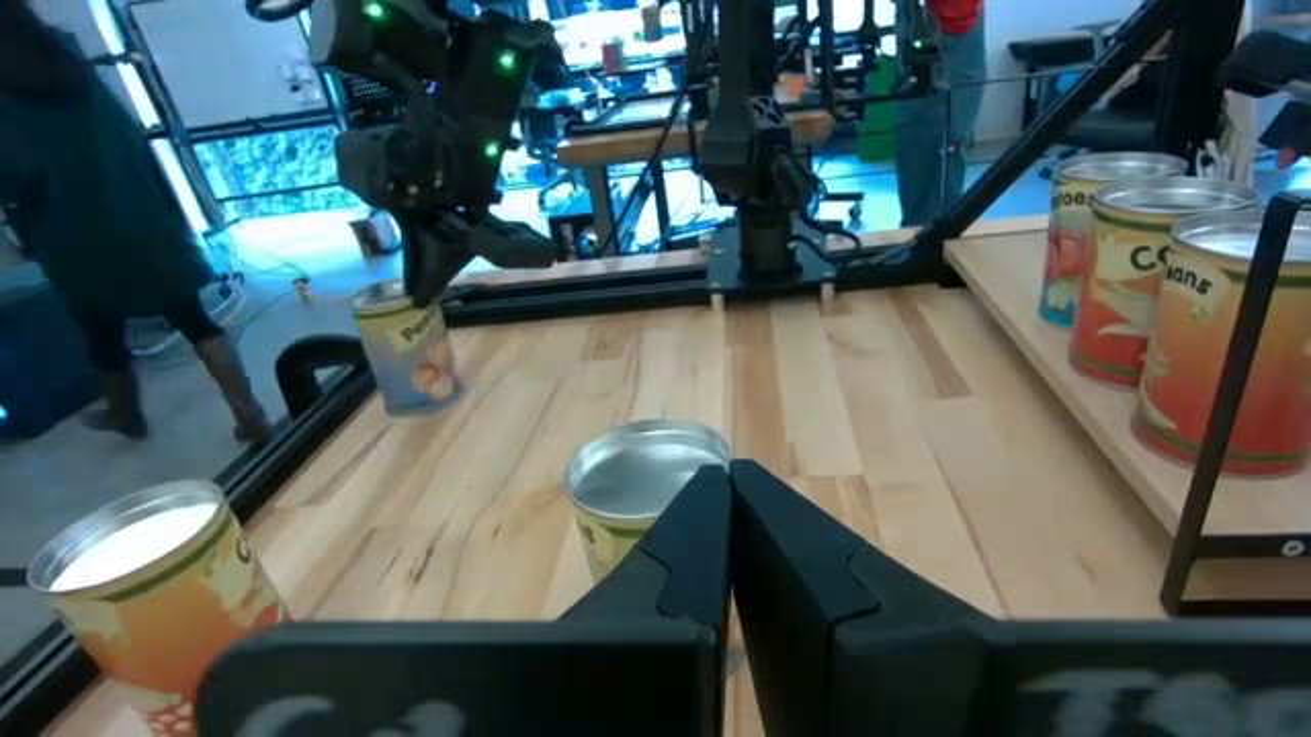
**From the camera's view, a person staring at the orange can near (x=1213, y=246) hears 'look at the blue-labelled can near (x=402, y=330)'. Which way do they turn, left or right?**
left

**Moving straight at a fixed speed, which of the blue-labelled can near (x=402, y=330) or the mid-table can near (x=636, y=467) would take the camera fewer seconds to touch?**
the mid-table can

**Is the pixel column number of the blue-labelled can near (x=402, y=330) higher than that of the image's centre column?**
no

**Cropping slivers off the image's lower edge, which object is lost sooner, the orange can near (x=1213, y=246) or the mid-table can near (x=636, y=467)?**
the mid-table can

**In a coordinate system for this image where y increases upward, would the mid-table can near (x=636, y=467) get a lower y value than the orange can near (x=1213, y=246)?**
yes

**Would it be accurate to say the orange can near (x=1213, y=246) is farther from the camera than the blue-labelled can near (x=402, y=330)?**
no

